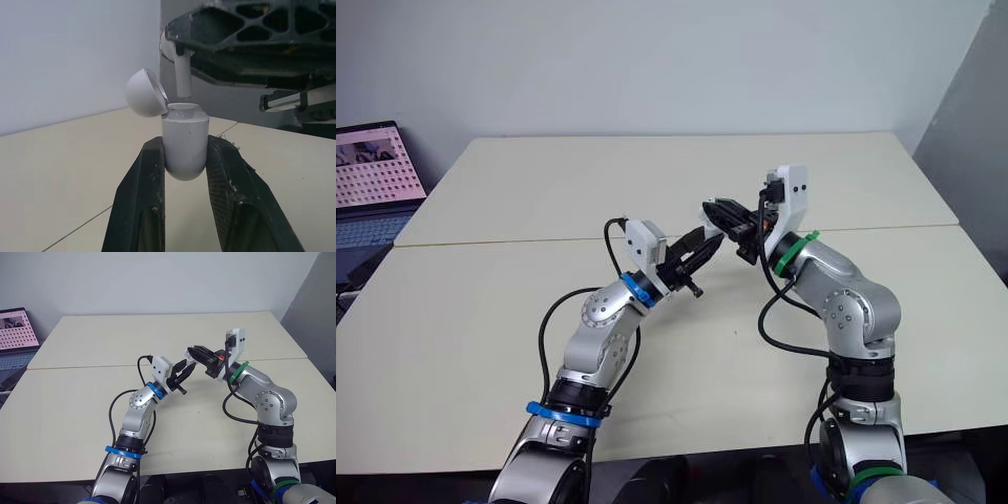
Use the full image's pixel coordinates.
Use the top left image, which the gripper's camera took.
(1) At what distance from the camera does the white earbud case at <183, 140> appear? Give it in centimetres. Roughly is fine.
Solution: Around 8 centimetres.
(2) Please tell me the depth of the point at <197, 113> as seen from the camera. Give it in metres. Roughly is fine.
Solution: Around 0.08 metres.
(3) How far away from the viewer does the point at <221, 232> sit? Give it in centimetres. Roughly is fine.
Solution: Around 7 centimetres.
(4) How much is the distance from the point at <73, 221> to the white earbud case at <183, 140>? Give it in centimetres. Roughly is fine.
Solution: Around 21 centimetres.
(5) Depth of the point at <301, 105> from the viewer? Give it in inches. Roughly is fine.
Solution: Around 4 inches.
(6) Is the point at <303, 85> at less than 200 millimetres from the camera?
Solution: Yep.
